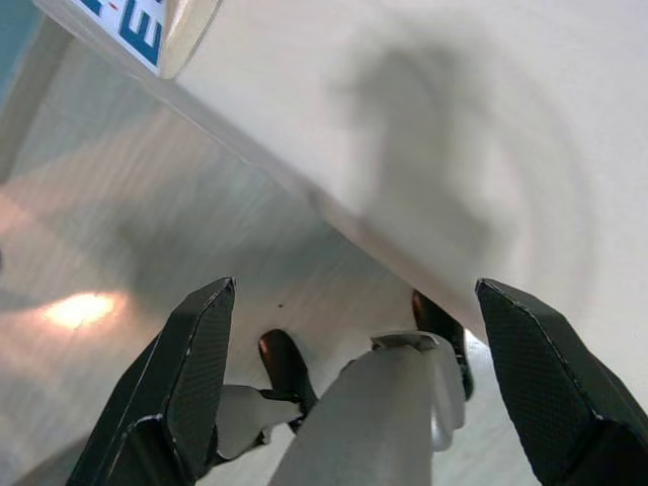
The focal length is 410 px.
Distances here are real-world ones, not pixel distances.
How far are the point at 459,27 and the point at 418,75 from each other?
0.025 meters

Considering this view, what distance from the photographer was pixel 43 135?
0.872m

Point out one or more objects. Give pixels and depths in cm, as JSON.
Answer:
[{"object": "bed", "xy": [447, 192], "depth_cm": 17.4}, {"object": "floor", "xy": [78, 308], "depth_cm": 83.6}]

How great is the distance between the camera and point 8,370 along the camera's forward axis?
0.879 metres

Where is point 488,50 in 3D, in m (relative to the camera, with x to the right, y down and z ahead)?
(0.067, -0.076, 0.169)

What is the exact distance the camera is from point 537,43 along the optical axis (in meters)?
0.163

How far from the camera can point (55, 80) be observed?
855 mm

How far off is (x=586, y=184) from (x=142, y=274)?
793mm

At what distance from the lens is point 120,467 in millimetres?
61

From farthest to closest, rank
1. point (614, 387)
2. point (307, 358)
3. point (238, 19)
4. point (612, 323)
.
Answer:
point (307, 358)
point (238, 19)
point (612, 323)
point (614, 387)

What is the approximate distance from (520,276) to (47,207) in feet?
3.184

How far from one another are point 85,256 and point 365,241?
0.813 m

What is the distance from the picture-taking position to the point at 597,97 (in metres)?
0.155

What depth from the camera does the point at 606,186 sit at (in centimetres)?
15.4

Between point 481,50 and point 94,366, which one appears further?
point 94,366

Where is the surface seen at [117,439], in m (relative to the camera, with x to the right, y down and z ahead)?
(-0.031, 0.031, 0.061)

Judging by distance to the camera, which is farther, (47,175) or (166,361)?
(47,175)

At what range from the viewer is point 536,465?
8.0cm
